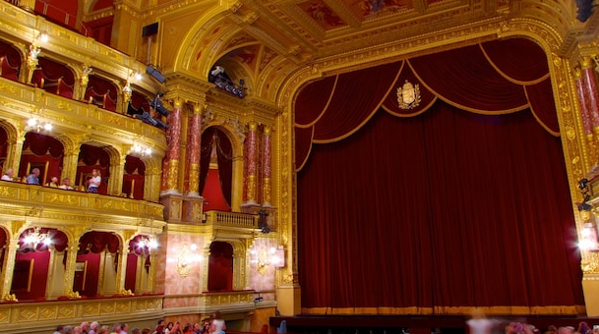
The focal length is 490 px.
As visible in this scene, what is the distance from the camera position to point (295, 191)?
20.9 metres

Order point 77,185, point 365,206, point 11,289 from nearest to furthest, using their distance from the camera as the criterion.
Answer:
point 11,289 < point 77,185 < point 365,206

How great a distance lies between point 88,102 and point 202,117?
4.26m

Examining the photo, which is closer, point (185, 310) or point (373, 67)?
point (185, 310)

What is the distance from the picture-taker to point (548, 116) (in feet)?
53.2

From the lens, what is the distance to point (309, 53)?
20.8 m

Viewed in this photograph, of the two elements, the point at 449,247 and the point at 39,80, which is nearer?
the point at 39,80

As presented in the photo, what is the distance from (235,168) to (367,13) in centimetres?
796

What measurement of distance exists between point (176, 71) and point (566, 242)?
14.4 metres

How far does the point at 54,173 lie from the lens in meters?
16.2

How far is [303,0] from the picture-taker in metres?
17.0

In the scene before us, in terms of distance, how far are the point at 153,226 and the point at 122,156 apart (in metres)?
2.49

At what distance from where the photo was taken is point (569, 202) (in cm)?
1605

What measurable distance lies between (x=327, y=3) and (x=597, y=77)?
919 cm

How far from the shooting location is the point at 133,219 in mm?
15163

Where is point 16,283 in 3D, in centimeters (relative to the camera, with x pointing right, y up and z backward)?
(-802, -329, -1483)

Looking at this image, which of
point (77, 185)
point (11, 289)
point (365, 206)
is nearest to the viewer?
point (11, 289)

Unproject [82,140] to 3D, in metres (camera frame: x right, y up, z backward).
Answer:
(-6.37, 0.80, -15.02)

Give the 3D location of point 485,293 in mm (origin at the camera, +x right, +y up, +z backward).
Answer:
(6552, -4419, -17048)

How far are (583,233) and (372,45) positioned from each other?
1057cm

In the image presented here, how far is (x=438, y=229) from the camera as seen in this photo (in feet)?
60.0

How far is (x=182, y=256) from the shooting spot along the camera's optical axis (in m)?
16.2

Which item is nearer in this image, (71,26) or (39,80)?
(39,80)
